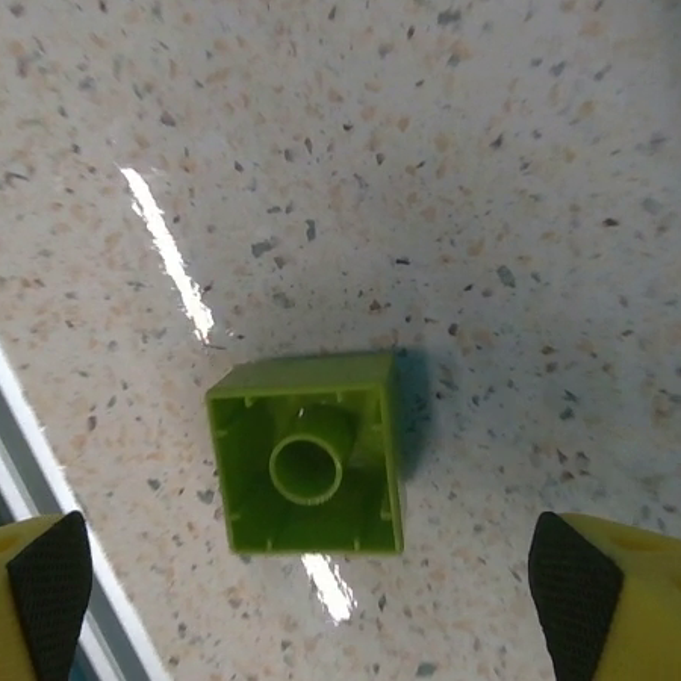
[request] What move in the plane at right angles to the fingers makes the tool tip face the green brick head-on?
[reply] left 1mm, then up 8mm
